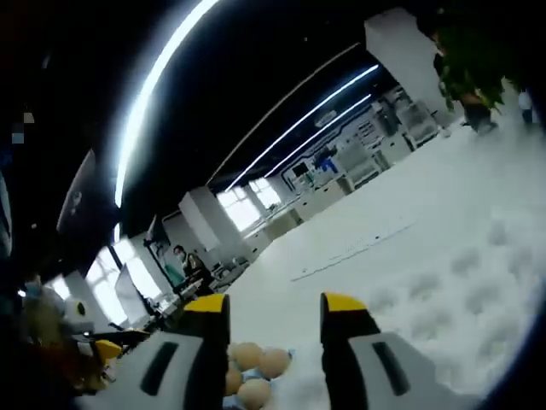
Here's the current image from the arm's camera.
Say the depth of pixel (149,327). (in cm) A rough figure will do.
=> 45 centimetres.
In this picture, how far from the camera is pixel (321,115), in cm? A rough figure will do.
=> 568 centimetres.
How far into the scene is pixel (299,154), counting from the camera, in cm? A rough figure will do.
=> 574 centimetres.
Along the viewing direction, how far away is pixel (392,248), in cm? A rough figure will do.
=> 26 centimetres.
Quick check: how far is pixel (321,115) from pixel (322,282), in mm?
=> 6629 millimetres.
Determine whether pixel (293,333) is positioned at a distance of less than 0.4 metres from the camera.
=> Yep.
